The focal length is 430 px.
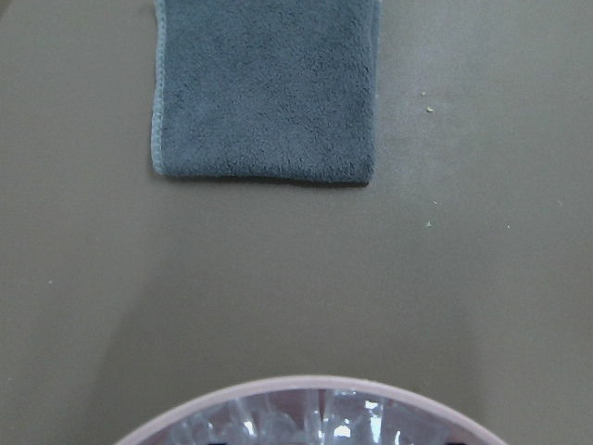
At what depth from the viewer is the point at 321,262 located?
0.240 metres

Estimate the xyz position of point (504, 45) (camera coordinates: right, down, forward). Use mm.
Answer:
(127, -108, 263)

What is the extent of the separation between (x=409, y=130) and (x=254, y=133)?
0.091 meters

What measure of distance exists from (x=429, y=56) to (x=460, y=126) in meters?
0.047

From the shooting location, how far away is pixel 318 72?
0.244 metres

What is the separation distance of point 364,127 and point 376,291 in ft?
0.299

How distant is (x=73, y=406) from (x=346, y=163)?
0.635 ft

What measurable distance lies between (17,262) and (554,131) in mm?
317

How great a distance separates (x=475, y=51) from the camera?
0.261m

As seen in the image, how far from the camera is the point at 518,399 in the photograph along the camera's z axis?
23.4 cm

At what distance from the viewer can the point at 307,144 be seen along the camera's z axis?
9.34 inches

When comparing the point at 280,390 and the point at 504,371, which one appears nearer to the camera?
the point at 280,390

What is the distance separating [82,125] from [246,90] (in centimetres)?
9.6

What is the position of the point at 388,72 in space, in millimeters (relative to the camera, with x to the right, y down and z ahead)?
(55, -89, 257)

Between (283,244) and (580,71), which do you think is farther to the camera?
(580,71)

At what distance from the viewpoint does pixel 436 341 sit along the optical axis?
23.6cm

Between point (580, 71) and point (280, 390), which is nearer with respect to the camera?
point (280, 390)

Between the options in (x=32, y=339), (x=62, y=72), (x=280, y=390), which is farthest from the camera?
(x=62, y=72)

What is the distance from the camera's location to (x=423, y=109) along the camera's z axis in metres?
0.255

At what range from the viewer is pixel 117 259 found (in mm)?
236

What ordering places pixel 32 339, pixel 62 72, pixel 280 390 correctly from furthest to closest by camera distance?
1. pixel 62 72
2. pixel 32 339
3. pixel 280 390

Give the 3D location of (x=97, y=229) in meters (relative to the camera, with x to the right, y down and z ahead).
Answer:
(-0.111, 0.005, 0.237)

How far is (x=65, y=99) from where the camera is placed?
0.247 m
